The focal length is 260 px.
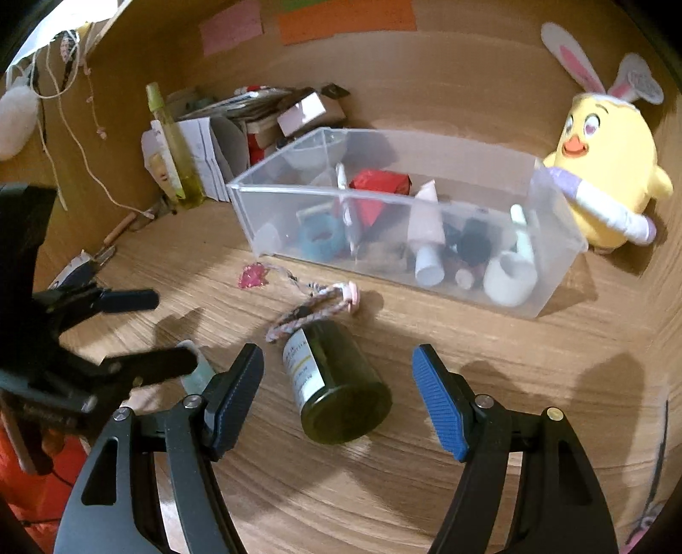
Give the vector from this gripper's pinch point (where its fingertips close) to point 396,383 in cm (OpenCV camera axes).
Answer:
(3.5, 2.3, 1.6)

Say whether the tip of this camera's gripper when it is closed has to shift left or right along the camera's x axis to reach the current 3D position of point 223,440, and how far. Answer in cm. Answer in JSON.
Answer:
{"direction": "left", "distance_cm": 3.3}

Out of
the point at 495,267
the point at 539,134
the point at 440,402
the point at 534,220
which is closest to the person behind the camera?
the point at 440,402

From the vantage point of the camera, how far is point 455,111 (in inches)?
10.91

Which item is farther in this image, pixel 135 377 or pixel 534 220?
pixel 534 220

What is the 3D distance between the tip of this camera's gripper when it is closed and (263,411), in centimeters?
6.3

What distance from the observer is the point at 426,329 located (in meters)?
0.168

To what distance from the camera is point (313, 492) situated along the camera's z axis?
0.344ft

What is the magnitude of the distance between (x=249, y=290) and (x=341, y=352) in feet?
0.424

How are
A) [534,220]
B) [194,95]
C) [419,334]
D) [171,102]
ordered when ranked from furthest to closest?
[194,95], [171,102], [534,220], [419,334]

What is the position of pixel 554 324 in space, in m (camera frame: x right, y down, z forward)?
(0.167, 0.031, 0.148)

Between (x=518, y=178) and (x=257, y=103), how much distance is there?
1.088 ft

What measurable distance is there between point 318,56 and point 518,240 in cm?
38.0

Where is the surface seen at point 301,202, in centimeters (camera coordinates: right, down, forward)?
(-2.4, -5.6, 17.6)

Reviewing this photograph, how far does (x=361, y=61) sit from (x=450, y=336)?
1.216 ft

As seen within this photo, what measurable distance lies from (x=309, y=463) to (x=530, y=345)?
0.161 metres

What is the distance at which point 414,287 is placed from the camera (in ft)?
0.639

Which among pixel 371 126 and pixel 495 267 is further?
pixel 371 126

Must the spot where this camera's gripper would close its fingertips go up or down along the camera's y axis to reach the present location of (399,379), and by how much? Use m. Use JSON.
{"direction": "down", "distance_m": 0.021}

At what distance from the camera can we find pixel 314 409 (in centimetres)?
9.5

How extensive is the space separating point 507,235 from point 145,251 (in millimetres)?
408

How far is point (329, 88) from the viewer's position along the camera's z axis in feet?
0.951

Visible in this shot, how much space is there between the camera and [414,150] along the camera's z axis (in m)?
0.255

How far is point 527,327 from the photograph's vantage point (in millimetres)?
153

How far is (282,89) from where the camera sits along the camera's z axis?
1.061ft

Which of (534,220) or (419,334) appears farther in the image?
(534,220)

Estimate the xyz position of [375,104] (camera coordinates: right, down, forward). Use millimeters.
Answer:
(58, -262, 318)
